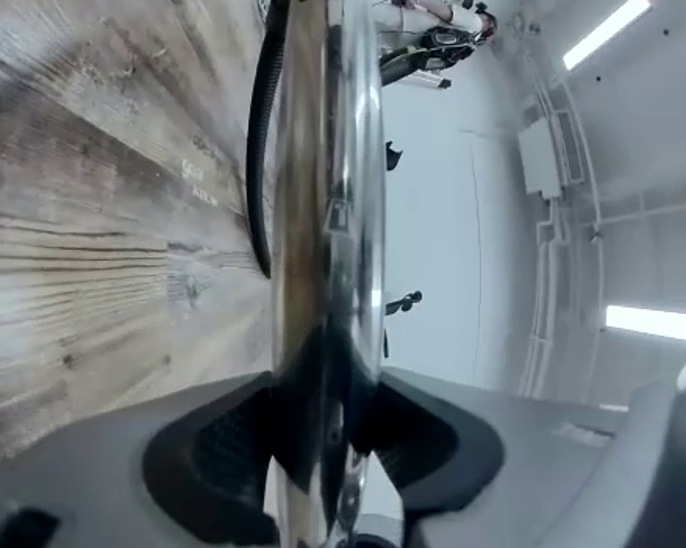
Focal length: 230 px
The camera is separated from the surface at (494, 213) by 9.0 feet.
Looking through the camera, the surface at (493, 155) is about 8.9 feet away.
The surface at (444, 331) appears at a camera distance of 8.9 feet.
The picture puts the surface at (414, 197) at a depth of 8.6 feet.
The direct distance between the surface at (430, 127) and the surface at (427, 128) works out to 0.2 feet.
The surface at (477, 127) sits 8.8 feet from the camera.
